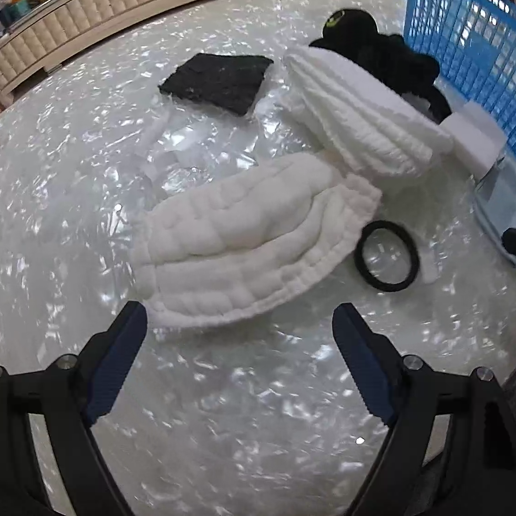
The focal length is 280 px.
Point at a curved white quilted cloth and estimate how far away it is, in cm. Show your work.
Location: (247, 241)
Edge pixels: (233, 174), (281, 304)
Apparent size = sqrt((281 - 233)^2 + (304 - 174)^2) = 139 px
Actual size: about 8.2 cm
Distance = focal length * actual size / apparent size = 280 * 8.2 / 139 = 16.5 cm
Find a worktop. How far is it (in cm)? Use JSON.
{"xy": [50, 195], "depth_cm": 21.1}
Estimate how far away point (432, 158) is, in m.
0.14
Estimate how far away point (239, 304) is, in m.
0.15
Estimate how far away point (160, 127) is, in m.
0.22
